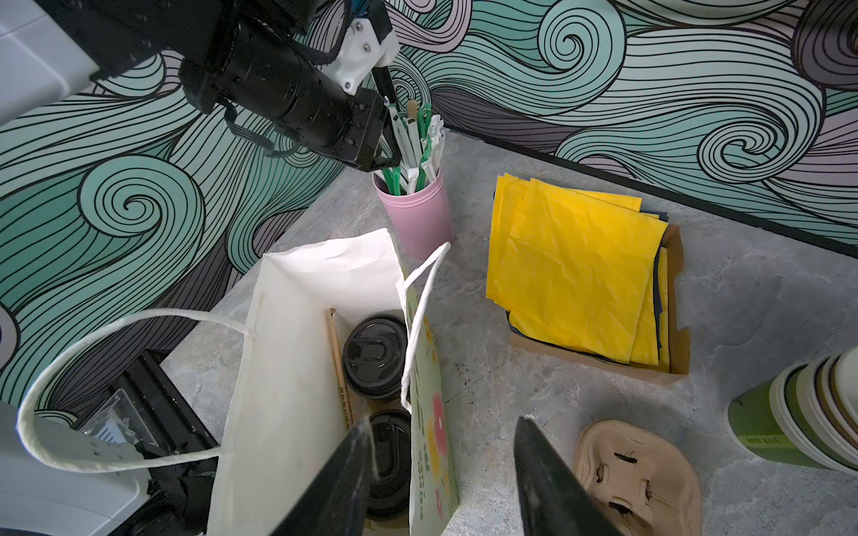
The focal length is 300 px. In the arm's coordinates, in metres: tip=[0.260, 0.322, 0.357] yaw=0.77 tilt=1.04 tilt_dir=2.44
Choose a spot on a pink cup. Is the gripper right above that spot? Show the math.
Pink cup: pixel (418, 213)
Going straight down, the gripper lands at: (485, 461)
Offset right in the picture ≈ -0.067 m
Offset up in the picture ≈ 0.295 m
Picture right, in the arm's axes = (cos(yaw), sin(yaw)) = (cos(0.77), sin(0.77)) = (0.718, 0.696)
Picture up, in the arm's axes = (-sin(yaw), cos(yaw)) = (-0.696, 0.718)
Move = offset right × picture right + offset up × picture up = -0.067 × (0.718, 0.696) + 0.295 × (-0.696, 0.718) = (-0.253, 0.165) m
Goal = tip + move = (0.260, 0.322) + (-0.253, 0.165) = (0.007, 0.487) m
Length of the move = √((-0.253)² + 0.165²) = 0.302 m
Lined up (within 0.02 m)? 0.302 ≥ 0.02, so no
